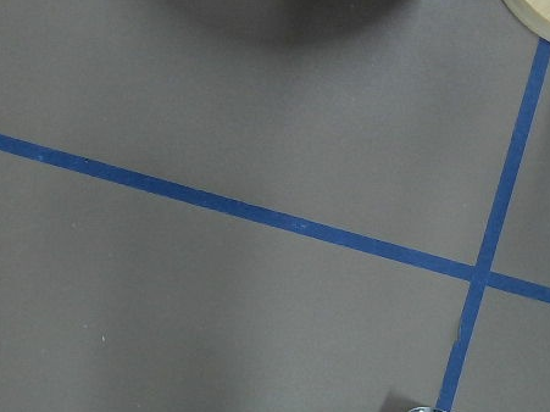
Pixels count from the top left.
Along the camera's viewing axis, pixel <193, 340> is 0.36m out.
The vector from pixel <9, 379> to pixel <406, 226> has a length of 0.27m.
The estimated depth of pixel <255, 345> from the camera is 0.35m.
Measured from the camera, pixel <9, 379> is 0.36m away.
